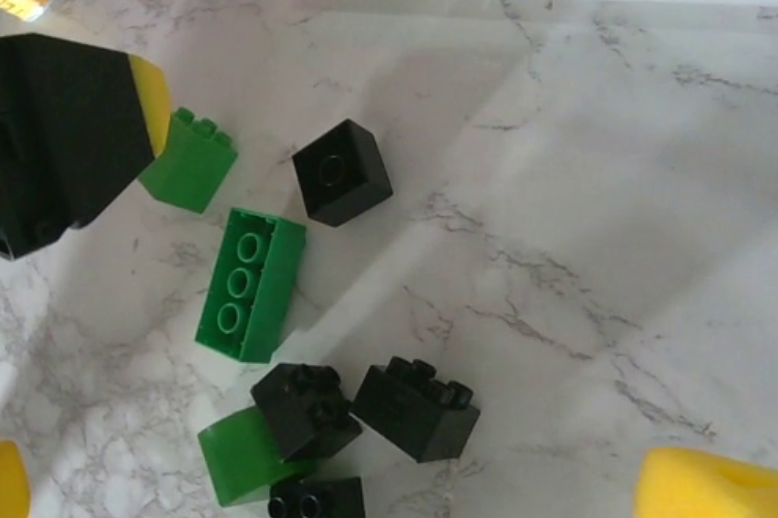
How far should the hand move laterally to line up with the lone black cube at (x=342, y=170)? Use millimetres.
right 4
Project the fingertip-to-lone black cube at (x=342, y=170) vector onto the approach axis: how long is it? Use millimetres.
168
